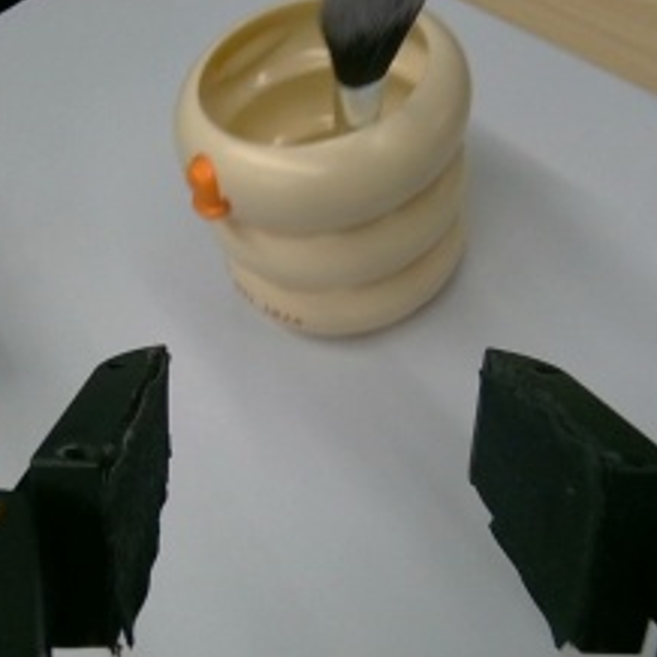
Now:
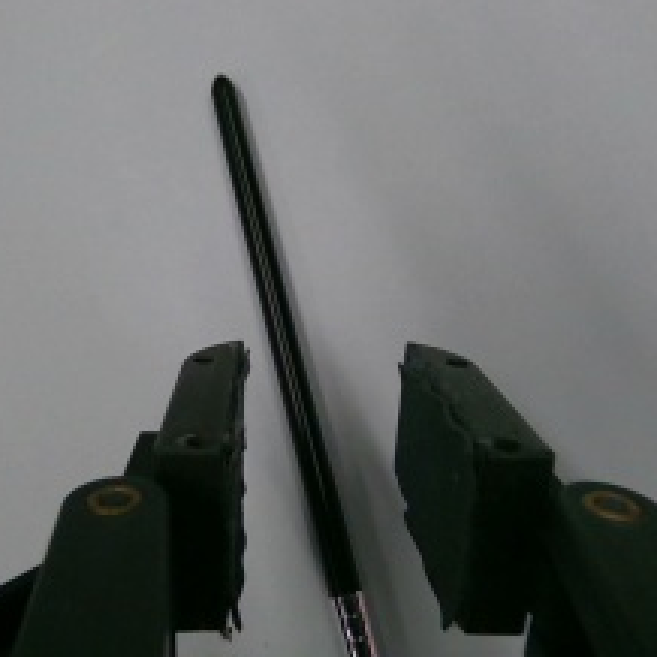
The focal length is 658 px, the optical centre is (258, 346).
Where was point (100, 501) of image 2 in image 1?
on the gripper
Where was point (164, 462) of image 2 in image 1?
on the gripper
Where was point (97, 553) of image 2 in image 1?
on the gripper
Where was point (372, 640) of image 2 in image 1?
out of view
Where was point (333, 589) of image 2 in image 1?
out of view
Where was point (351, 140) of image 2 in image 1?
out of view
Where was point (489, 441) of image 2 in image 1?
on the gripper
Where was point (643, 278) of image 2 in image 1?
out of view
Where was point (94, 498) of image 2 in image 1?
on the gripper
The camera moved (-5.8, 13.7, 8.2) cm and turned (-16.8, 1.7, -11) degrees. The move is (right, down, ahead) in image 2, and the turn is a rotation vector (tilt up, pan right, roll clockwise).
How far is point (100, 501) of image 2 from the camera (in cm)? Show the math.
Match in image 1: it moves with the camera, so can't triangulate
Depth ≈ 6.8 cm
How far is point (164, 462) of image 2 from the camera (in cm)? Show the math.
Match in image 1: it moves with the camera, so can't triangulate
Depth ≈ 7.3 cm
